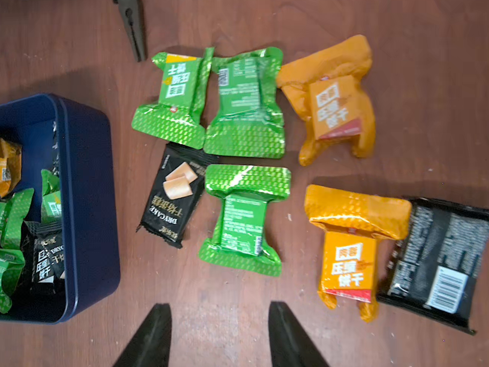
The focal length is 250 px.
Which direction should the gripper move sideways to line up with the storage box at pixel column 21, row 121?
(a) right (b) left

(b) left

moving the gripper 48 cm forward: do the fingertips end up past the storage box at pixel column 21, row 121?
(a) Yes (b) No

(a) Yes

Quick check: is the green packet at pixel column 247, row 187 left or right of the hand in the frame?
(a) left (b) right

(b) right

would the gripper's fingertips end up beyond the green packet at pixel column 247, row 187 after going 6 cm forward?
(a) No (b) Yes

(a) No

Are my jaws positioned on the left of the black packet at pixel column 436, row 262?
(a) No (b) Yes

(b) Yes

